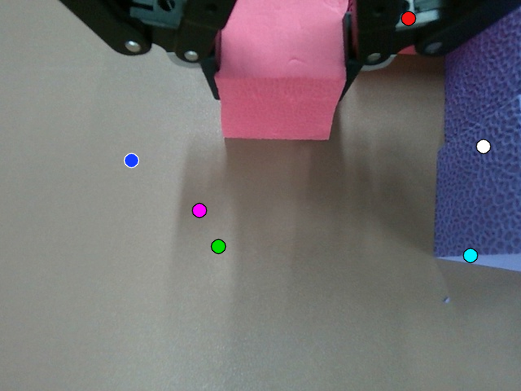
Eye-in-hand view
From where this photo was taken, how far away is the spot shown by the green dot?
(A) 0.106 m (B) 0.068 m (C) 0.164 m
(C) 0.164 m
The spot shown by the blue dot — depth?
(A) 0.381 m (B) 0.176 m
(B) 0.176 m
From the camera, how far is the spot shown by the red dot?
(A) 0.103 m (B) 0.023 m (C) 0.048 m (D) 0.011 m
(A) 0.103 m
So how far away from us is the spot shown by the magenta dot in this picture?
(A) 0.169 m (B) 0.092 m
(A) 0.169 m
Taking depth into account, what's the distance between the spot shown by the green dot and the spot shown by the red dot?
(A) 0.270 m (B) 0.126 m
(B) 0.126 m
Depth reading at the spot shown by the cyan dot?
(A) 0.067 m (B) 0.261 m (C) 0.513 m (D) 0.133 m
(D) 0.133 m
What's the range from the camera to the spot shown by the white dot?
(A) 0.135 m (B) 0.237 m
(A) 0.135 m
